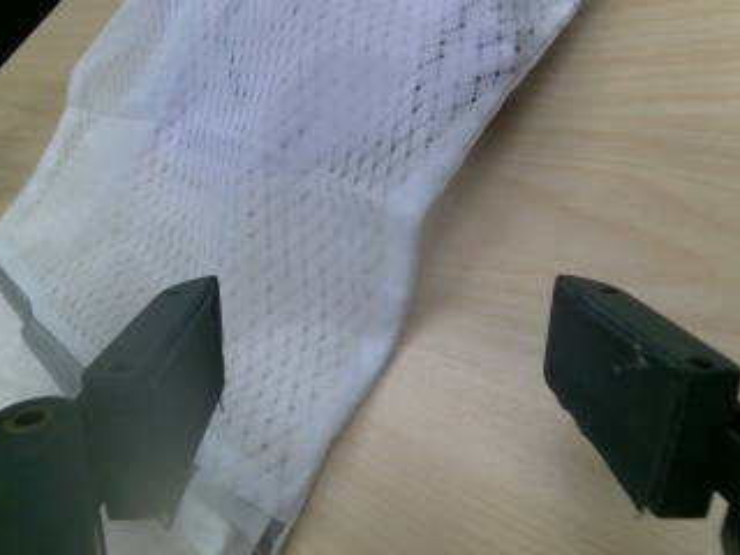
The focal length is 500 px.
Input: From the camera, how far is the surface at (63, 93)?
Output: That's 36.6 centimeters.
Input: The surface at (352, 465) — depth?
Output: Somewhere near 14.7 centimeters.
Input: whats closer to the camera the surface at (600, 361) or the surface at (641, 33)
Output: That would be the surface at (600, 361).
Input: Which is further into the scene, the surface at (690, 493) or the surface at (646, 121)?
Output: The surface at (646, 121) lies farther out.
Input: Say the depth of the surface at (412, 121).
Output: The depth is 16.2 centimeters.
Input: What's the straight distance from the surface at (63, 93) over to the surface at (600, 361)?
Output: I'd say 42.2 centimeters.
